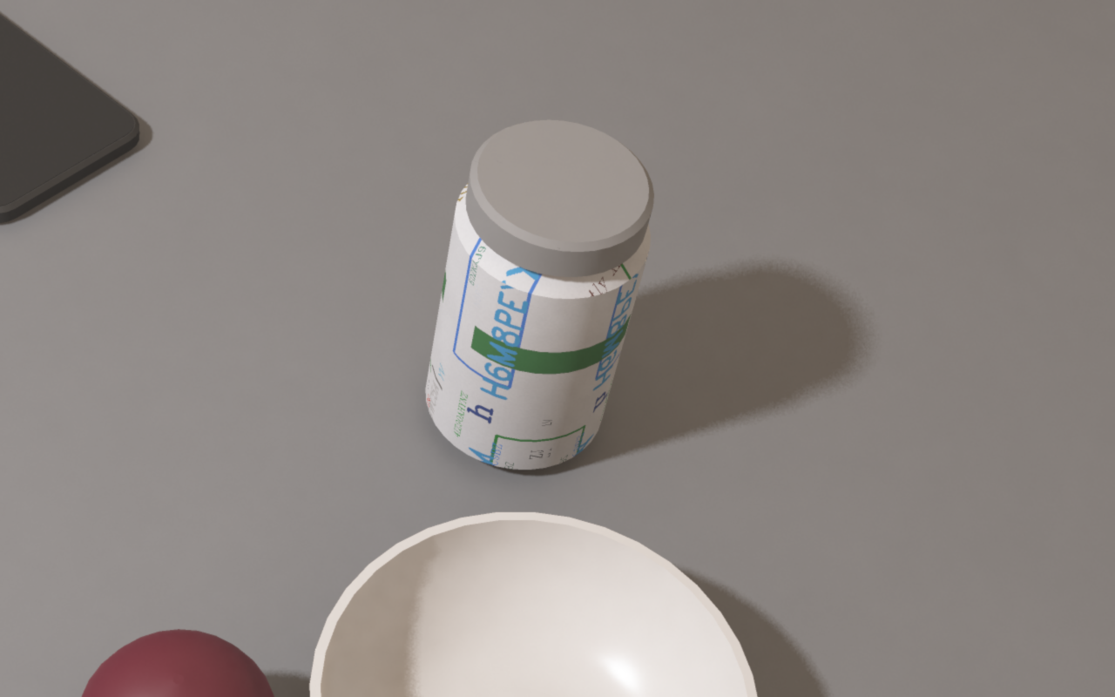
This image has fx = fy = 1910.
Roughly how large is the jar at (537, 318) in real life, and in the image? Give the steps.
Real span ≈ 11.9 cm
Edge pixels: (512, 468), (570, 122)
Span in pixels = √((570 − 512)² + (468 − 122)²) = 351 px
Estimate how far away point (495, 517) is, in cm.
58.0
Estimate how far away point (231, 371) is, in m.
0.65
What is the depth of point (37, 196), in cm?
68.4
